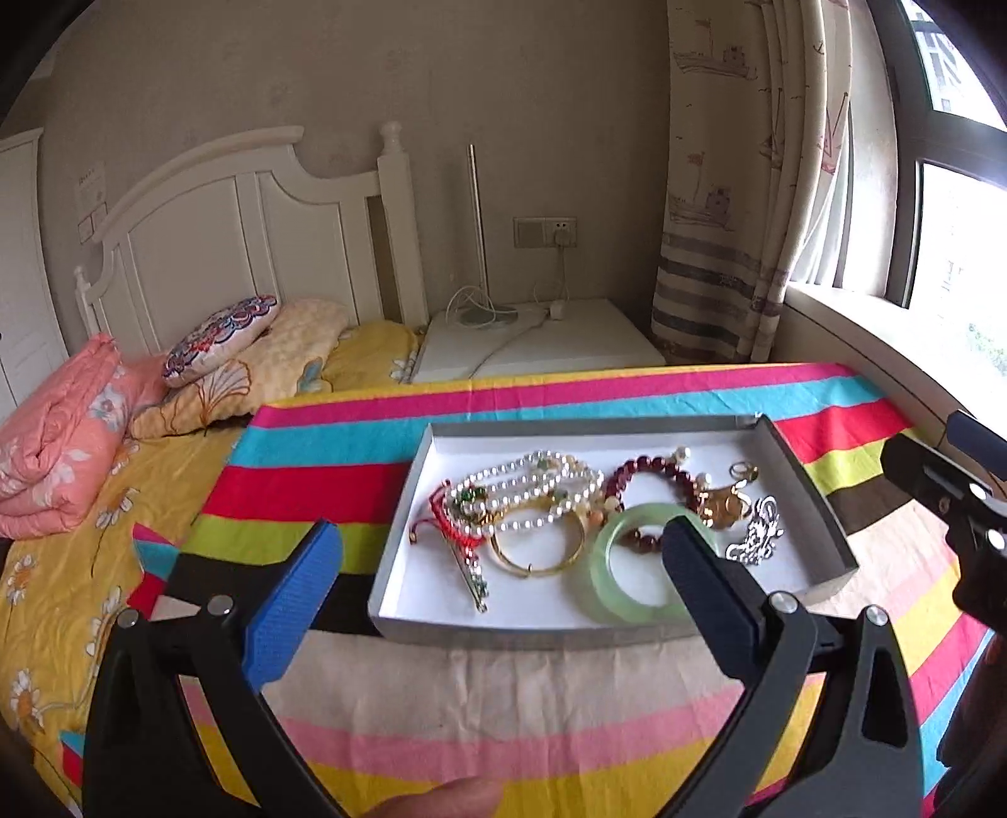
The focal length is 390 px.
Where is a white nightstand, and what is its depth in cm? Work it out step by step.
Location: (592, 336)
Edges: (422, 347), (639, 331)
Size in pixels = √((639 − 422)² + (347 − 331)²) = 218 px
Real size ≈ 52.0 cm
Distance from the camera = focal length × real size ÷ size in pixels = 390 × 52.0 ÷ 218 = 93.0 cm
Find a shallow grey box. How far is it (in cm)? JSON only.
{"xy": [421, 603], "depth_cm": 20.7}
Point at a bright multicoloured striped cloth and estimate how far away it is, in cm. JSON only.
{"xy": [589, 731], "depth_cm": 14.0}
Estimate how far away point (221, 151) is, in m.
0.705
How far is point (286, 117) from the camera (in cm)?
73.2
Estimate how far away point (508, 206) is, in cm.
95.5
